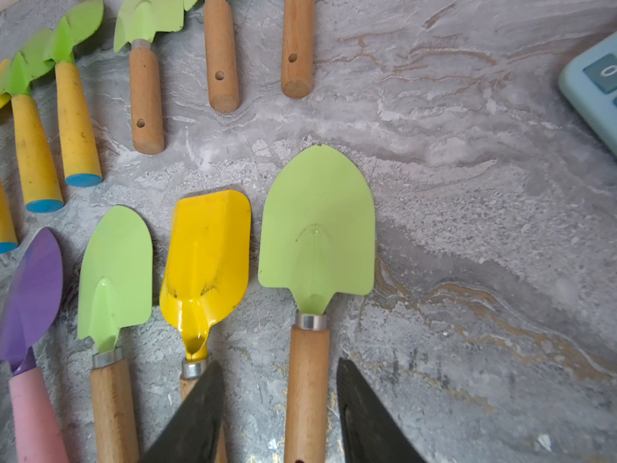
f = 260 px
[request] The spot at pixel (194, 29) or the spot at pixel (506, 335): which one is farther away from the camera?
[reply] The spot at pixel (194, 29) is deeper.
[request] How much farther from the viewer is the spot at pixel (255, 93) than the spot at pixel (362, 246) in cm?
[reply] Depth difference is 3.8 centimeters.
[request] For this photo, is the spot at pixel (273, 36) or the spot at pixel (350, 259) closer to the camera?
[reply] Closer: the spot at pixel (350, 259)
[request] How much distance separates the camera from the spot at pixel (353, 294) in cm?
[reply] Estimated at 17.0 centimeters.
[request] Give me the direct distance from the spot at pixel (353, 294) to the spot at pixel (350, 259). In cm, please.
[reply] Somewhere around 2.4 centimeters.
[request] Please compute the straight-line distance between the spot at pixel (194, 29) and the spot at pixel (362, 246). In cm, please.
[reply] It's about 23.2 centimeters.
